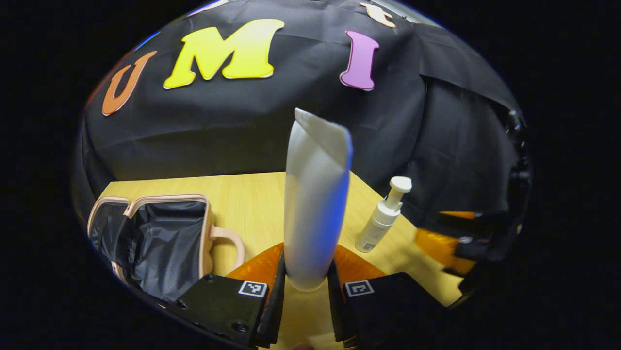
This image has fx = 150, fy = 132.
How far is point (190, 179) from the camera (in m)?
0.394
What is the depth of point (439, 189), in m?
0.519
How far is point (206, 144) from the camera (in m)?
0.361
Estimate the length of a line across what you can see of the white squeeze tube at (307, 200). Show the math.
Physical span ~ 3.5 cm
Opposite edges: (284, 197), (346, 205)
Span in the image = sqrt((346 - 284)**2 + (205 - 197)**2) = 63 px
